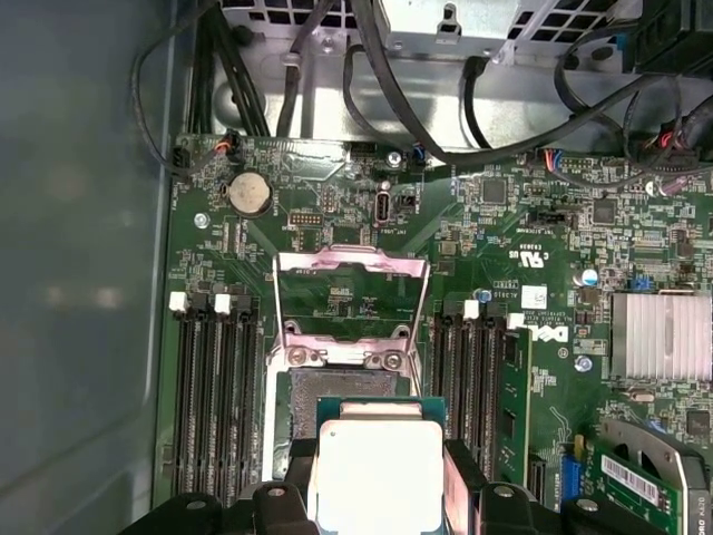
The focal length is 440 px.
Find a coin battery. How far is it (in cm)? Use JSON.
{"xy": [246, 193], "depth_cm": 21.5}
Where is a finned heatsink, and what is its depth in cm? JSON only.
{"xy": [661, 336], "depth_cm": 21.1}
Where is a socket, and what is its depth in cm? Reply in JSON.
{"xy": [340, 385], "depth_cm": 21.2}
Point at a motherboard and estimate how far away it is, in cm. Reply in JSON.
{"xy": [502, 223], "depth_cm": 22.5}
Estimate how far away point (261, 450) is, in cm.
21.4
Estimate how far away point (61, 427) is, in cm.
14.6
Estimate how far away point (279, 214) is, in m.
0.221
